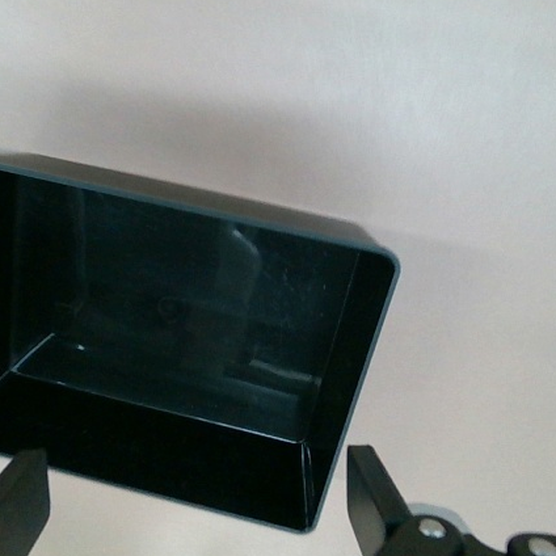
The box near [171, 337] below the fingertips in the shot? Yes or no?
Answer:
No.
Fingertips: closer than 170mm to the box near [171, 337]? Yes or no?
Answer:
No.
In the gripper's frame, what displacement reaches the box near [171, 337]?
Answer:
42mm to the left; 38mm down; 307mm forward.
